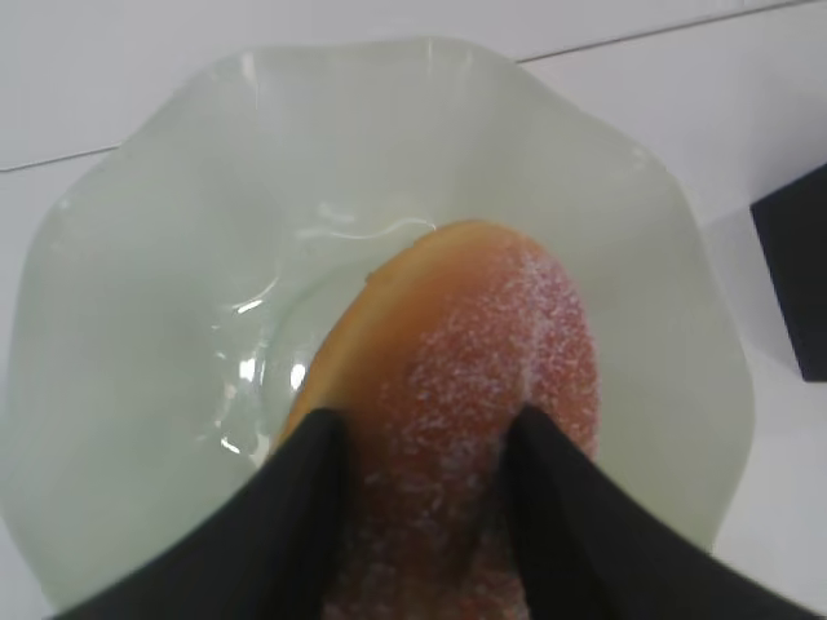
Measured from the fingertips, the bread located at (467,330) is 2.8 centimeters away.
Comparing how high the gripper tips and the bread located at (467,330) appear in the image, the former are lower.
